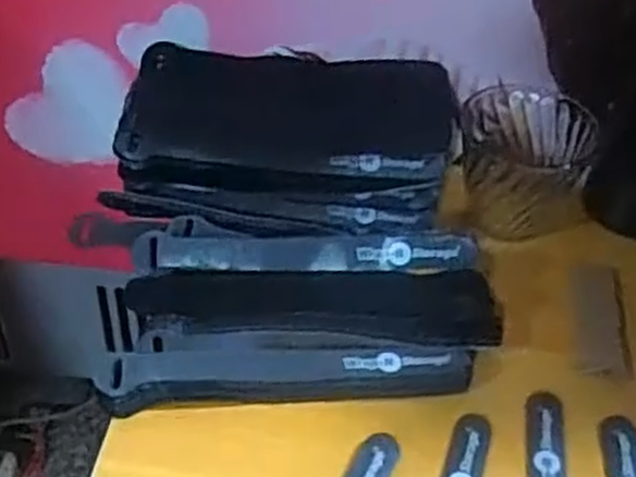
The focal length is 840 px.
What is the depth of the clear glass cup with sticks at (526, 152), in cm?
56.2
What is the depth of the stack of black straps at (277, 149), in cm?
56.6
